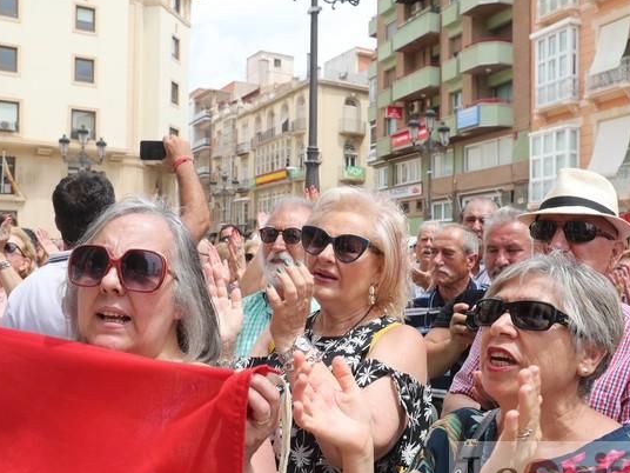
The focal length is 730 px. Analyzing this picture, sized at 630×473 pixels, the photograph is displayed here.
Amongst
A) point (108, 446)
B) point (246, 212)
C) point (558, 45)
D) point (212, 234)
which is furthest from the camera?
point (246, 212)

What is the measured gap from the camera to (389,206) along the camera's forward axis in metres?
2.96

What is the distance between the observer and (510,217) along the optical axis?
4492 mm

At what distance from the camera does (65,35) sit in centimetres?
3706

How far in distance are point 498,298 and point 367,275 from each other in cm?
68

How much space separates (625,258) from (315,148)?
686 cm

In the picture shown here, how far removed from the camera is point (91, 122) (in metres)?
37.5

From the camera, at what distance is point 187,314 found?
227 centimetres

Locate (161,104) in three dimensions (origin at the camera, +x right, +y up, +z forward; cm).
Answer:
(-818, 705, 3910)

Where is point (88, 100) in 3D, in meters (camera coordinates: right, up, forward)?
(-11.54, 6.92, 37.47)

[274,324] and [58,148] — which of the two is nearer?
[274,324]

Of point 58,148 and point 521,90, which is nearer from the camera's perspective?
point 521,90

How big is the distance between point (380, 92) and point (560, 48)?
13109 mm

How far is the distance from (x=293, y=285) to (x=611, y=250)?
176 cm

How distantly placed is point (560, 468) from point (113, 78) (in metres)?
38.6

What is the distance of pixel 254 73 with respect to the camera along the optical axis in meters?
76.6

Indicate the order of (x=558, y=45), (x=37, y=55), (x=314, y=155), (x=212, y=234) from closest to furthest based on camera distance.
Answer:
(x=314, y=155) → (x=212, y=234) → (x=558, y=45) → (x=37, y=55)

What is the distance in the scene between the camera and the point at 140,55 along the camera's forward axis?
39.2 metres

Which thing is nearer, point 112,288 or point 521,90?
point 112,288

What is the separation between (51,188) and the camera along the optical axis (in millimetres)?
38113

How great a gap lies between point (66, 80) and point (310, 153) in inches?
1175

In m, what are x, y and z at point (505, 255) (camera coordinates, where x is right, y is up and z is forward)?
(1.16, -0.12, 4.38)

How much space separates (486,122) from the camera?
27831 millimetres
